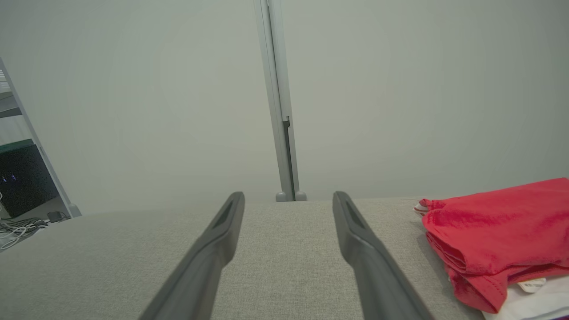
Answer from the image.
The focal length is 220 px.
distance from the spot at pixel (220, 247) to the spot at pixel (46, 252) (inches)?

roughly 19.8 inches

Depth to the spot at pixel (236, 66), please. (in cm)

About 63.7 centimeters from the camera.

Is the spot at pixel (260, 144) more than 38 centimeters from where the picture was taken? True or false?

true

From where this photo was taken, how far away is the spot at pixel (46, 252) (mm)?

366 millimeters from the camera.

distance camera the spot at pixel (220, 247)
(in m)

0.075 meters or so.

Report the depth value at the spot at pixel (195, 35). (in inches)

Around 24.4 inches.

